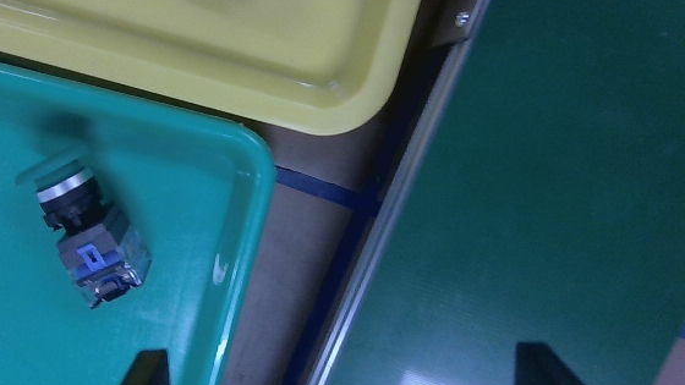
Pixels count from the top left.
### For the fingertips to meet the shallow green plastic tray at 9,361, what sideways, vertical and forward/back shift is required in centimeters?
17.6 to the left / 7.8 down / 15.6 forward

